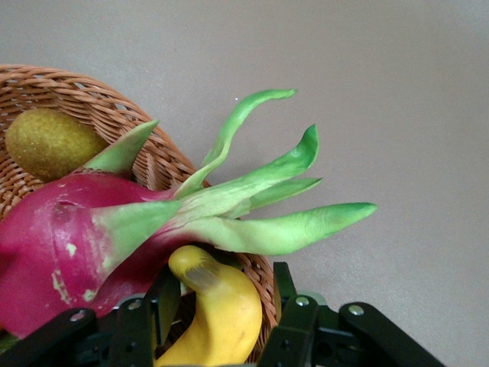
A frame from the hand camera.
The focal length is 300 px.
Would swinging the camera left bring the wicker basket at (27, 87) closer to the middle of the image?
yes
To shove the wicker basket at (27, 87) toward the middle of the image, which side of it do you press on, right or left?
left
